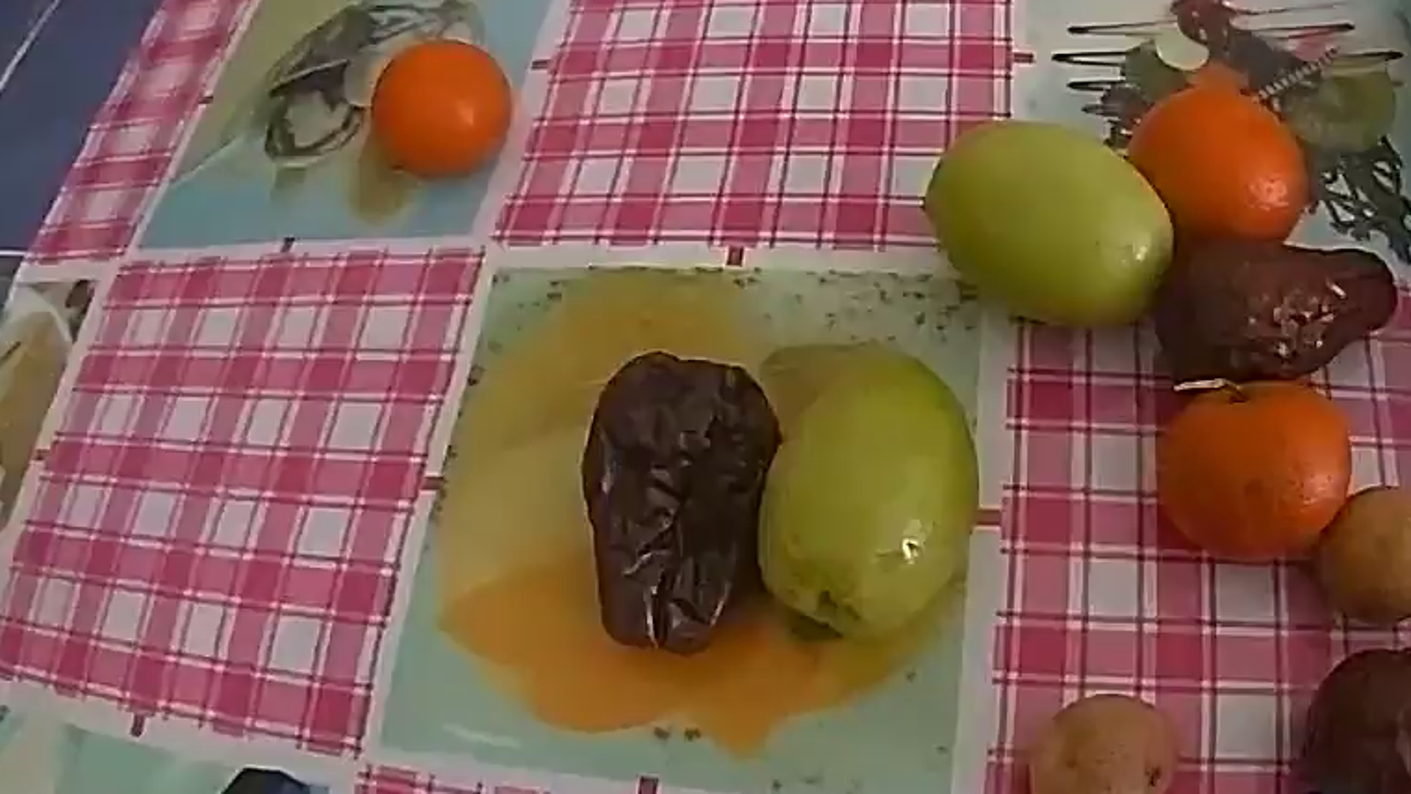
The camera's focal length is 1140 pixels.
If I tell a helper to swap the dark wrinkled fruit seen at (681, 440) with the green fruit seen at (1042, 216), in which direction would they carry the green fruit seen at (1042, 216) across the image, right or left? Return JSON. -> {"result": "left"}
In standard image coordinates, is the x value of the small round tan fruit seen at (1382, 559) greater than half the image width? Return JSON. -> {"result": "yes"}
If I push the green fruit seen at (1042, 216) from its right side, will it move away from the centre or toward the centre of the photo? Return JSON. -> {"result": "toward the centre"}
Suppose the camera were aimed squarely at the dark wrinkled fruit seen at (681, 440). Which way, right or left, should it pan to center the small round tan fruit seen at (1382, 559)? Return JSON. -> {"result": "right"}
